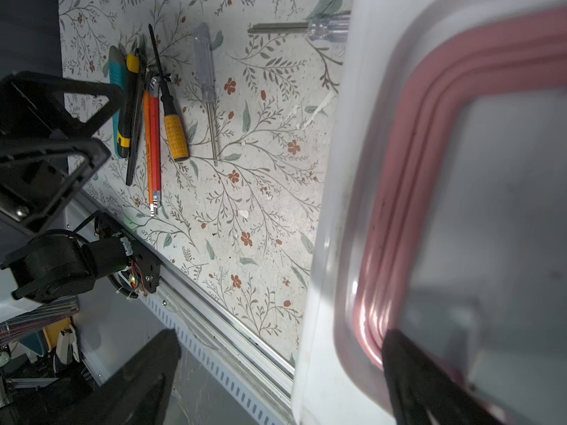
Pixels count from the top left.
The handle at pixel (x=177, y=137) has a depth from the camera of 12.1 inches.
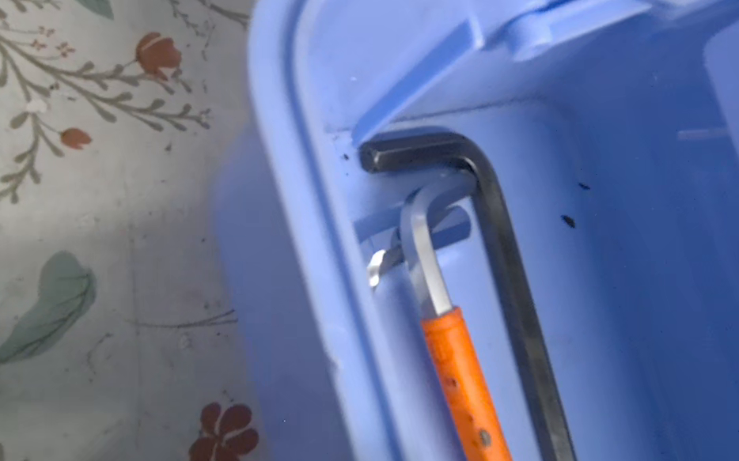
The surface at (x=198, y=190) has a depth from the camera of 5.4 inches.
